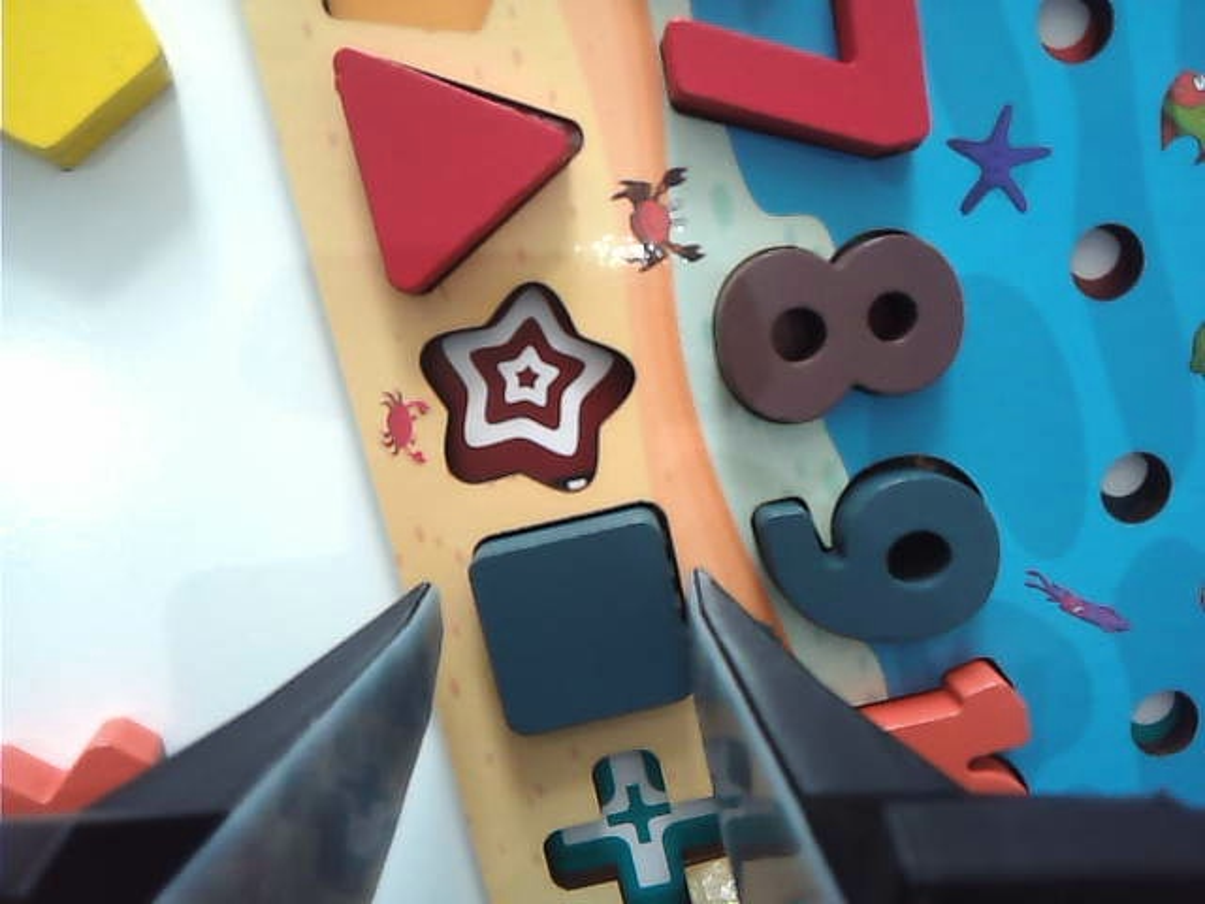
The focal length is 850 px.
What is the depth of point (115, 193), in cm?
13.2
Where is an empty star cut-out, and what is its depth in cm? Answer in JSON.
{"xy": [530, 387], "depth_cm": 14.4}
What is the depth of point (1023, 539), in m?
0.146
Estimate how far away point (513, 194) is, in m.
0.128
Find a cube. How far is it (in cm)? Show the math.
Position in the image: (578, 614)
Edges: (560, 520), (606, 718)
Size in pixels = sqrt((606 - 560)**2 + (718 - 520)**2) = 203 px
True size ~ 3.3 cm
Depth = focal length * true size / size in pixels = 850 * 3.3 / 203 = 13.8 cm
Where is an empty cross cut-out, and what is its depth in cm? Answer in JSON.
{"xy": [641, 829], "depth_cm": 15.7}
